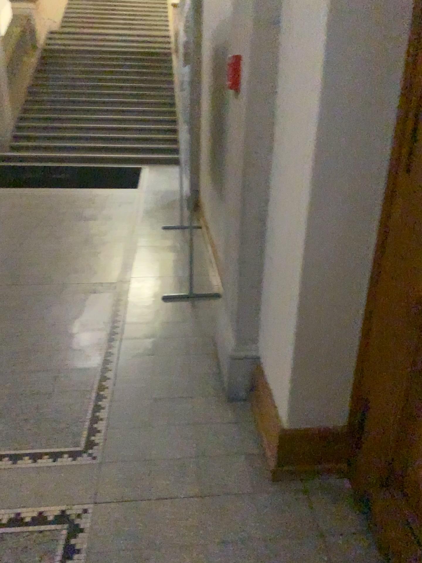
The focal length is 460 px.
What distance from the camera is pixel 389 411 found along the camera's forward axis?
1466mm

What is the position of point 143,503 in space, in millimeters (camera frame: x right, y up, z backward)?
(-248, -842, -1713)

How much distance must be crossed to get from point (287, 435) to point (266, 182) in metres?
1.02

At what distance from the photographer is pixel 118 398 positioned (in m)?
2.30

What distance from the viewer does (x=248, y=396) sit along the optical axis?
7.45 feet

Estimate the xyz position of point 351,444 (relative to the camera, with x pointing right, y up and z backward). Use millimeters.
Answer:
(548, -653, -1797)

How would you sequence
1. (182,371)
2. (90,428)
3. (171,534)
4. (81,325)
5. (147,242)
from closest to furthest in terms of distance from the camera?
1. (171,534)
2. (90,428)
3. (182,371)
4. (81,325)
5. (147,242)

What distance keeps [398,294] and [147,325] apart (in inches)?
74.3

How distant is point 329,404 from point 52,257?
306cm

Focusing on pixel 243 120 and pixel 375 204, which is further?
pixel 243 120

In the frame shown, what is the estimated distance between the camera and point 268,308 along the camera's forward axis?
2.05 m

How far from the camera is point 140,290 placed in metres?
3.50

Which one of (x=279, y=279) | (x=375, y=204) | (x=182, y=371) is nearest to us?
(x=375, y=204)

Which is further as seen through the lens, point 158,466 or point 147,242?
point 147,242

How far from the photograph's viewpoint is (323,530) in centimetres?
163

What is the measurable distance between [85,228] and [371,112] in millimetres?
3992

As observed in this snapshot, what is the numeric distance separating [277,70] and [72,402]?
5.70 feet

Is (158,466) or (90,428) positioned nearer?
(158,466)

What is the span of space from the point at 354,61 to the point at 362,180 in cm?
34

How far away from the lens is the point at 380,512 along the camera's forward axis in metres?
1.52

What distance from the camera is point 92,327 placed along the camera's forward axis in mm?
2953

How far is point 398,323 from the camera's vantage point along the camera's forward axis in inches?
55.0

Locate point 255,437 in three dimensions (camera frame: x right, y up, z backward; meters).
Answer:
(0.20, -0.71, -2.04)
